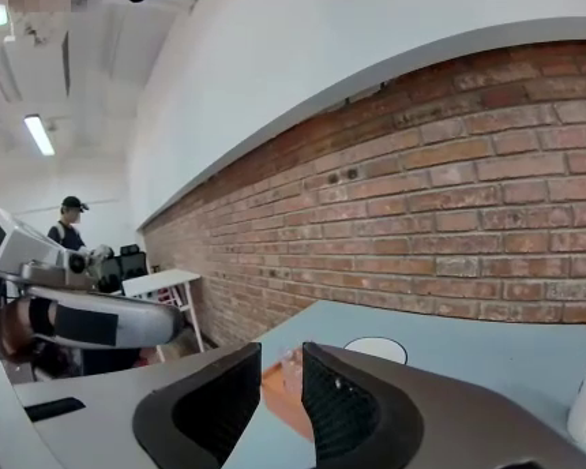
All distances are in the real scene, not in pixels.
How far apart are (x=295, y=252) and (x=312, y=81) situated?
1.986 feet

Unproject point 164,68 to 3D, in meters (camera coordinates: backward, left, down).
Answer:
(-1.406, 1.137, -1.541)

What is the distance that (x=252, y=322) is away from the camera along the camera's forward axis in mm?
1140

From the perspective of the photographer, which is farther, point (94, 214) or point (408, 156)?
point (94, 214)

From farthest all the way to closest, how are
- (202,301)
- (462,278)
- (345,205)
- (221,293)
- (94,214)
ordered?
(94,214) > (202,301) > (221,293) > (345,205) > (462,278)

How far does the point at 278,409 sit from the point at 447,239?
21.25 inches

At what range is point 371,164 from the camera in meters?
0.584

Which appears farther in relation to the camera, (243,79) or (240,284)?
(240,284)

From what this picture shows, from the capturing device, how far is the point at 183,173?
3.984 feet

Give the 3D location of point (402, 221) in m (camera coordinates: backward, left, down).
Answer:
(-0.548, -0.306, -0.038)

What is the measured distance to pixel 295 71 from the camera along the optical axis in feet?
1.786

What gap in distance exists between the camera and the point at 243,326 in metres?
1.232

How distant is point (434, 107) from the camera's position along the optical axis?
0.439 m

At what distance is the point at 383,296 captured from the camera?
60.8 cm

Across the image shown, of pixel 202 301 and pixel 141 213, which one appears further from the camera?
pixel 141 213

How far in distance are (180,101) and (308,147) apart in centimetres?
109.4

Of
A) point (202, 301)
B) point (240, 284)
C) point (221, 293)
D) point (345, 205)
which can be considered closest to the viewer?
point (345, 205)

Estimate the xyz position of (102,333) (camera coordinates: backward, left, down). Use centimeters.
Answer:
(-8.5, 11.0, 5.7)

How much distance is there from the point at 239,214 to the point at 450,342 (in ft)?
3.322

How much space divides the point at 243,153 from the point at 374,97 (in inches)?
23.09

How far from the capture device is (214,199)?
1.238 m

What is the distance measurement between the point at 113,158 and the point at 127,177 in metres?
0.549

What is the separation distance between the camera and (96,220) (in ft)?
9.867
